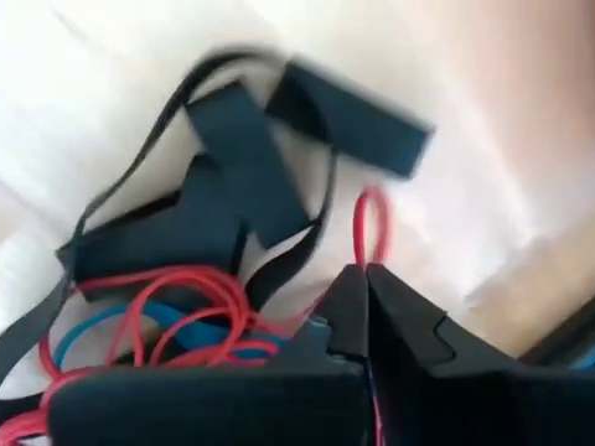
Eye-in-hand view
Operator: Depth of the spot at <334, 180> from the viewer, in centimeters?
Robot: 14.8 centimeters
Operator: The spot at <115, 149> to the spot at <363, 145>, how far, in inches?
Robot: 3.3 inches
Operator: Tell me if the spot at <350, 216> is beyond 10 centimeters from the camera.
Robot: yes
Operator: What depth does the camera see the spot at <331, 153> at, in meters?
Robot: 0.143 meters
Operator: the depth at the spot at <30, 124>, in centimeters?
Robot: 12.8 centimeters
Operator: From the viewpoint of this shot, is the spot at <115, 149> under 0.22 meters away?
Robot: yes
